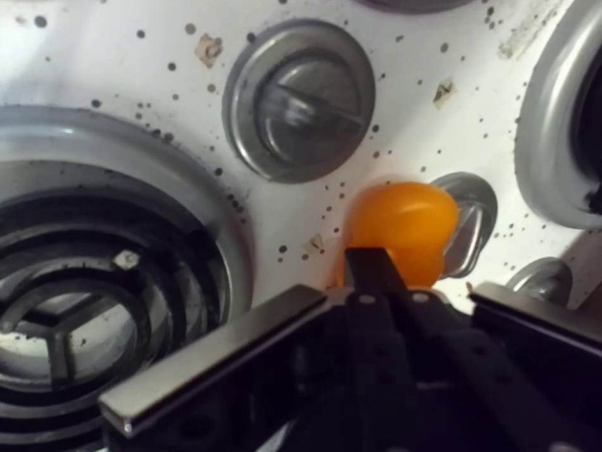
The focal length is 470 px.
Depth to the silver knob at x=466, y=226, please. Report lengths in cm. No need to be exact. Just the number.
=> 20
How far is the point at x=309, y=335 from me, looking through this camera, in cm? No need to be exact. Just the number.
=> 12
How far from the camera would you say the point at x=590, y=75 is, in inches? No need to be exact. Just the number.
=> 7
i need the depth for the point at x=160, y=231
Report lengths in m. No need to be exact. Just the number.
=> 0.14
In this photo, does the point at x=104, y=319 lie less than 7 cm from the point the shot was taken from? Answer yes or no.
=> no
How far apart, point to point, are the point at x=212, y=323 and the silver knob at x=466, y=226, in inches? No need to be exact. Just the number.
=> 4
